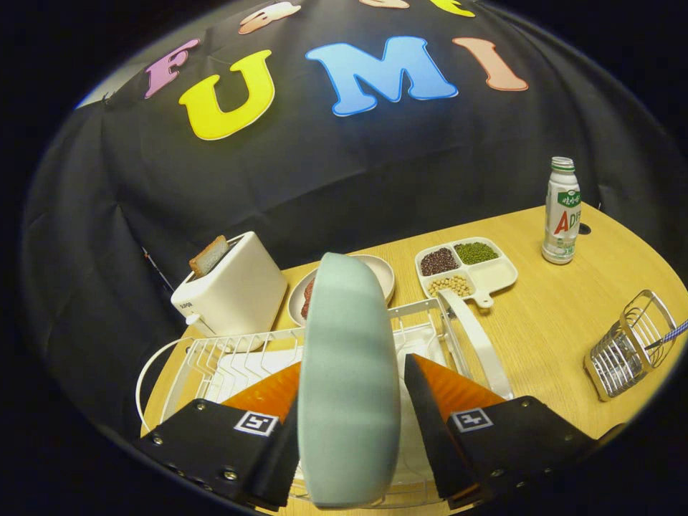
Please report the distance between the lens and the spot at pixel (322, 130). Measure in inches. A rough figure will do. It's roughly 20 inches from the lens.
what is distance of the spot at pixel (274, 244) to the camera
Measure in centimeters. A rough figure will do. Maybe 65 centimeters.
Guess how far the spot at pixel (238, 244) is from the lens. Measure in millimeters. It's about 386 millimeters away.
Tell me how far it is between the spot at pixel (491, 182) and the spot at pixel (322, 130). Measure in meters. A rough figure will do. I'd say 0.49 meters.
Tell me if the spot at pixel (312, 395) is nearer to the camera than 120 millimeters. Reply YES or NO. YES
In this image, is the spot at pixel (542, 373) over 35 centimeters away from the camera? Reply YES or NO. NO
